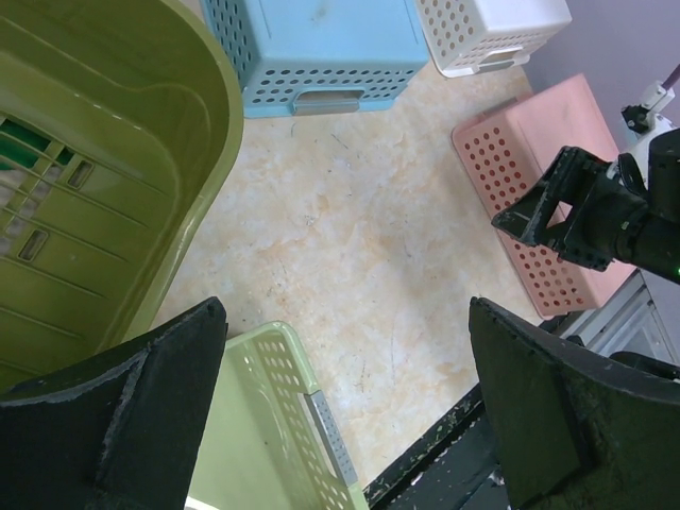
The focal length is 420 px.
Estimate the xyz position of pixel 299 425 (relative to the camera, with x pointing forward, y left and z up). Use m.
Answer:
(0.361, 0.041, -0.148)

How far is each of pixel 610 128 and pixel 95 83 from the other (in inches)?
26.69

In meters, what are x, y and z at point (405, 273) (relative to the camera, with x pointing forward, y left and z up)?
(0.477, -0.069, -0.021)

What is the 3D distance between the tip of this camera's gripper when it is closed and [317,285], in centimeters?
27.8

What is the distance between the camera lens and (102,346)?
0.308m

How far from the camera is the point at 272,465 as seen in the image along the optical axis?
14.84 inches

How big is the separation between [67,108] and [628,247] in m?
0.472

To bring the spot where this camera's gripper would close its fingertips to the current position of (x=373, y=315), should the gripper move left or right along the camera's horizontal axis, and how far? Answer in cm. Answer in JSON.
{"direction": "right", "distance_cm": 2.9}

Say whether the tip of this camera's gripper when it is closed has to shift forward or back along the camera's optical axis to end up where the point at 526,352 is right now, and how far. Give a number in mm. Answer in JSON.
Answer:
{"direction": "back", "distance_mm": 49}

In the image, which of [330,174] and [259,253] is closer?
[259,253]

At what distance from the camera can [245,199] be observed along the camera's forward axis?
405 millimetres

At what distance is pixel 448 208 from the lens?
523 mm

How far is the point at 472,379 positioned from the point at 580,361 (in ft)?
1.456

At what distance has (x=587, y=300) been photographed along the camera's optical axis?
1.663 feet

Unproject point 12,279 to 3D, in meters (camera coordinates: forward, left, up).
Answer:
(0.292, 0.238, -0.017)

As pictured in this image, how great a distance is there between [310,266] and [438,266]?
16.6 centimetres

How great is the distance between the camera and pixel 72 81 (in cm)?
32.0

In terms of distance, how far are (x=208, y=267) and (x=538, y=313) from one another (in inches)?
17.32

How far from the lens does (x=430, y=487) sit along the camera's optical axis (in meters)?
0.448

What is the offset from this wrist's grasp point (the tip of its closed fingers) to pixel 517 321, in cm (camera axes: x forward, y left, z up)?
(-3.3, -4.8, 0.1)

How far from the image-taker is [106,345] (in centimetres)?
30.9

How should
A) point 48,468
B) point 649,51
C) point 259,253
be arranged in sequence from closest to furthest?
1. point 48,468
2. point 259,253
3. point 649,51

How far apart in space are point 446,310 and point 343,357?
0.483 feet

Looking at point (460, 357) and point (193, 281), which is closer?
point (193, 281)

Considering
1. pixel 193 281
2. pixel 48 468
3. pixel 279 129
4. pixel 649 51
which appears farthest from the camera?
pixel 649 51

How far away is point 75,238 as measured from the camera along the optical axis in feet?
1.026
